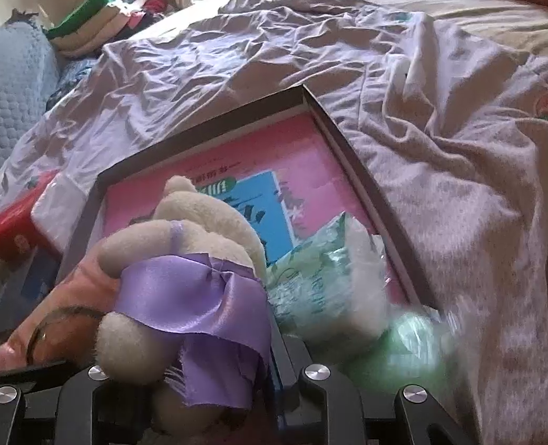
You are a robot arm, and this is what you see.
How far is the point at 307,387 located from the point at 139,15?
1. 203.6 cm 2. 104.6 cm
1
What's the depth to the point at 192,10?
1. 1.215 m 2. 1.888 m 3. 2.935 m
1
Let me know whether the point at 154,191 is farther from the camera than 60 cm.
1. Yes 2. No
2
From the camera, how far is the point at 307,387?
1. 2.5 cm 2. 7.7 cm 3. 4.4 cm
2
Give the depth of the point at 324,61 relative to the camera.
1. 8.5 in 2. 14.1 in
2
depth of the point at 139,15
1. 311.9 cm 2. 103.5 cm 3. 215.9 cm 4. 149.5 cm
4
